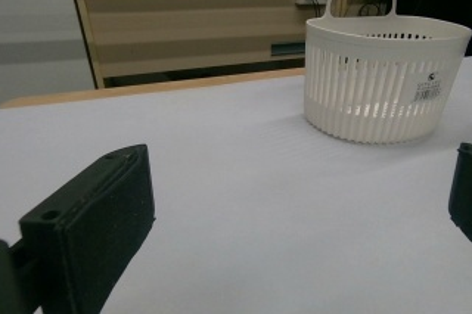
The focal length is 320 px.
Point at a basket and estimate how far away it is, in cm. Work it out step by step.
Pixel: (384, 83)
Opposite edges: (307, 30), (451, 86)
Apparent size = √((451 − 307)² + (86 − 30)²) = 155 px
Real size ≈ 14.3 cm
Distance from the camera = focal length × real size ÷ apparent size = 320 × 14.3 ÷ 155 = 29.5 cm
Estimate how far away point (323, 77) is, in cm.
29.6
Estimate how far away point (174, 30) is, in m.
1.354
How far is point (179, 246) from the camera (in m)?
0.194
